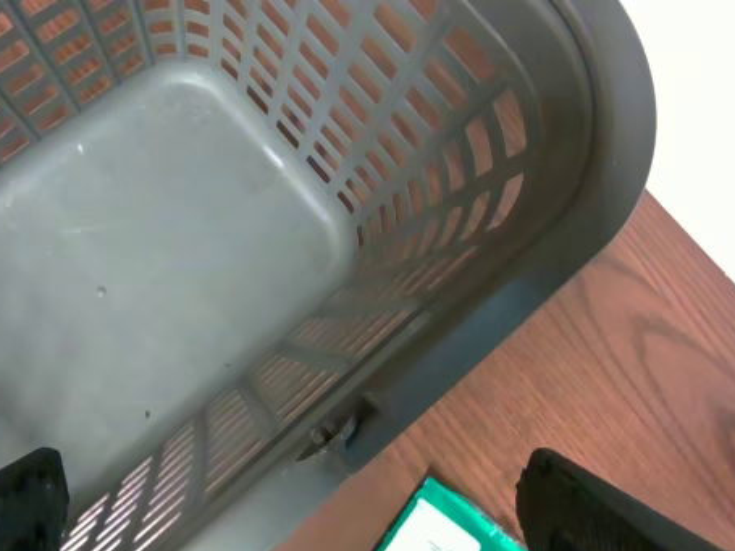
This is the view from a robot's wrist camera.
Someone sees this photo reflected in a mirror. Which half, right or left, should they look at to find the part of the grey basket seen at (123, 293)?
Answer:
right
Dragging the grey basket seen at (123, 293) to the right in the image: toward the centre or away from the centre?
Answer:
toward the centre
